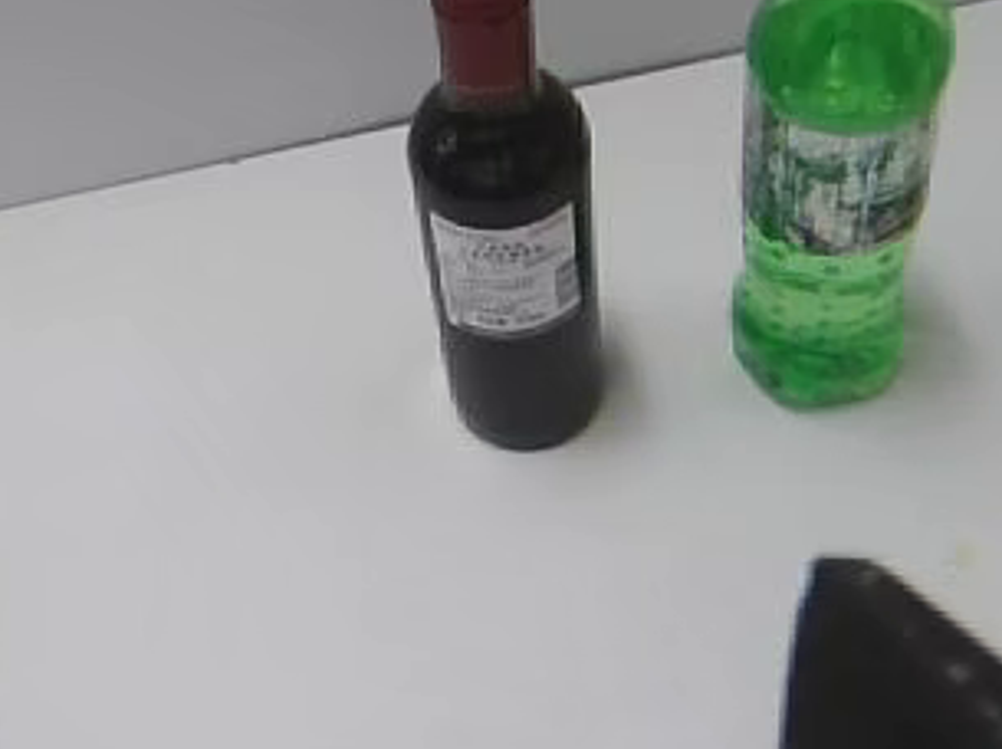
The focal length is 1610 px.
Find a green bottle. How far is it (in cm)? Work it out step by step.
Pixel: (855, 24)
Opposite edges: (747, 103), (934, 112)
Apparent size = √((934 - 747)² + (112 - 103)²) = 187 px
True size ≈ 5.4 cm
Depth = focal length · true size / apparent size = 1610 · 5.4 / 187 = 46.5 cm
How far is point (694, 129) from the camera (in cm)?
69.9
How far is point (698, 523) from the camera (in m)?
0.578
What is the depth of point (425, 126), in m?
0.513
